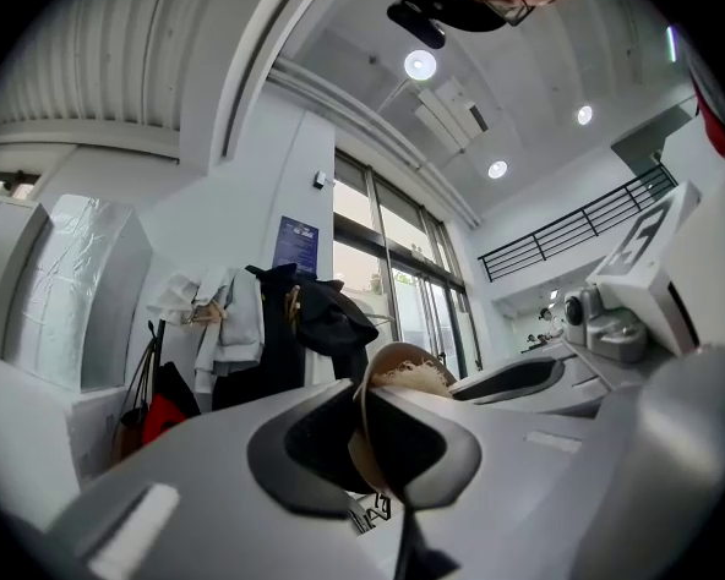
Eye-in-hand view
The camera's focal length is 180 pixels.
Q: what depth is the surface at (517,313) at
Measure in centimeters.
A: That's 498.6 cm.
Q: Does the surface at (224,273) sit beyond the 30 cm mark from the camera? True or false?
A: true
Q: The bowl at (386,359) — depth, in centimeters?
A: I'd estimate 13.1 cm.
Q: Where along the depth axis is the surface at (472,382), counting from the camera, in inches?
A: Estimated at 4.6 in.
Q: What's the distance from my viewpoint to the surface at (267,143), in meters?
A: It's about 1.435 m away.
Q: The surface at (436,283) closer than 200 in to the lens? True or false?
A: true
